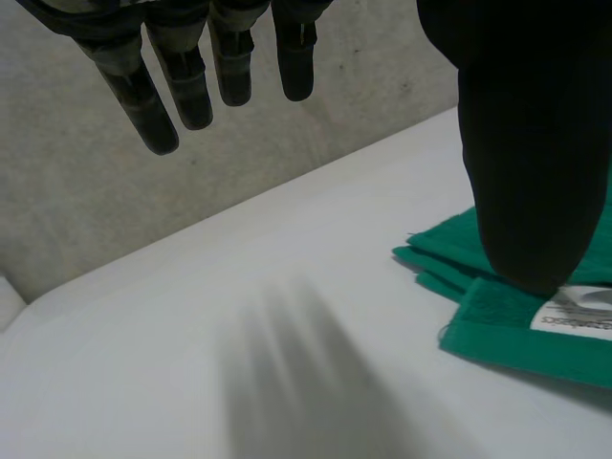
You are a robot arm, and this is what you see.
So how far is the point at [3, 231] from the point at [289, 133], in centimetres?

Estimated: 49.8 centimetres.

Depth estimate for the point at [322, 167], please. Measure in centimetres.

The camera is 69.3 centimetres from the point at [322, 167].

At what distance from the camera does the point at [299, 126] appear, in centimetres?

About 67.9 centimetres from the camera.

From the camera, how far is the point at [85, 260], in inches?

25.5 inches, roughly.

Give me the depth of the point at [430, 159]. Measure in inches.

Looks like 22.8 inches.

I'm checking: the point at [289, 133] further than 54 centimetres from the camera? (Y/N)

Y

